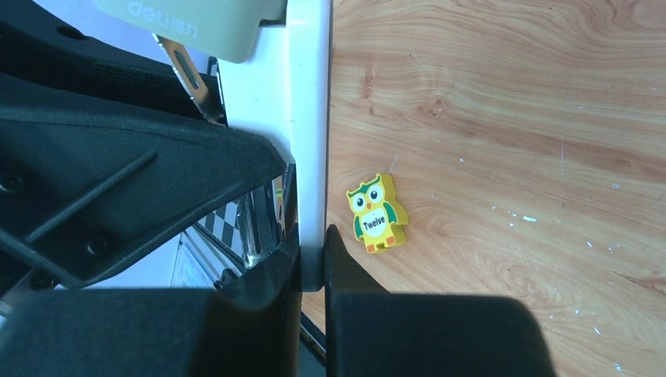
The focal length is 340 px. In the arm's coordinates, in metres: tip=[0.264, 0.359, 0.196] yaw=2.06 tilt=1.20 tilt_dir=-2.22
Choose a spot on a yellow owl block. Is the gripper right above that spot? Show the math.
Yellow owl block: at (380, 214)
Where the gripper would land: (316, 230)
Gap right in the picture ≈ -0.089 m (as if seen from straight overhead; perspective puts the point's pixel right of the landing spot)
Gap up in the picture ≈ 0.018 m
Picture right, in the arm's axes = (cos(yaw), sin(yaw)) = (cos(2.06), sin(2.06)) = (-0.470, 0.883)
Picture up, in the arm's axes = (-sin(yaw), cos(yaw)) = (-0.883, -0.470)
Move = gap right × picture right + gap up × picture up = -0.089 × (-0.470, 0.883) + 0.018 × (-0.883, -0.470) = (0.026, -0.087) m
Target = tip + move = (0.264, 0.359) + (0.026, -0.087) = (0.290, 0.272) m
Distance to move = √(0.026² + (-0.087)²) = 0.091 m
Lined up (within 0.02 m)? 0.091 ≥ 0.02, so no
